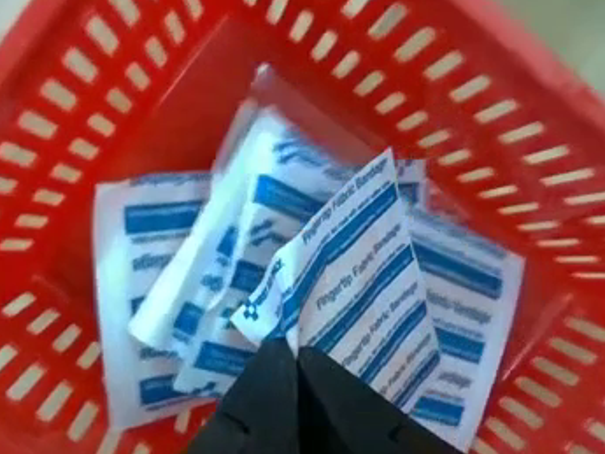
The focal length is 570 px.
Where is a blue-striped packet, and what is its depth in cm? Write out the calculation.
Position in the image: (472, 270)
Edges: (466, 229), (470, 445)
Span in pixels = √((470 − 466)² + (445 − 229)²) = 216 px
Real span ≈ 5.7 cm
Distance from the camera = focal length × real span ÷ span in pixels = 570 × 5.7 ÷ 216 = 15.0 cm
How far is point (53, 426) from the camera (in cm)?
10.9
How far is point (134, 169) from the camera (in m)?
0.146
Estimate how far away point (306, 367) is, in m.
0.094
